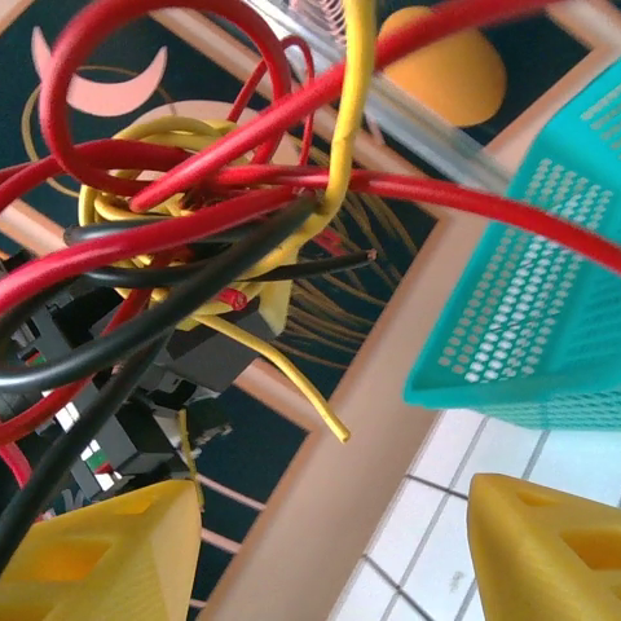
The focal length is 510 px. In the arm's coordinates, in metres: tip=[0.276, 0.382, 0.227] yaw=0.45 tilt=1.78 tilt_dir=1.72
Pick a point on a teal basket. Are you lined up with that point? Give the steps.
Teal basket: at (545, 342)
Where the gripper would land if lowered straight down: right of the image
Gap right in the image ≈ 0.091 m, ignoring height (the point only appears left of the landing spot because of the viewpoint)
Gap up in the image ≈ 0.370 m
Image right, in the arm's axes = (cos(yaw), sin(yaw)) = (cos(0.45), sin(0.45)) = (0.900, 0.435)
Image up, in the arm's axes = (-sin(yaw), cos(yaw)) = (-0.435, 0.900)
Move = gap right × image right + gap up × image up = 0.091 × (0.900, 0.435) + 0.370 × (-0.435, 0.900) = (-0.079, 0.373) m
New position = tip + move = (0.276, 0.382) + (-0.079, 0.373) = (0.197, 0.755) m
Distance to move = √((-0.079)² + 0.373²) = 0.381 m
Lined up (within 0.02 m)? 0.381 ≥ 0.02, so no
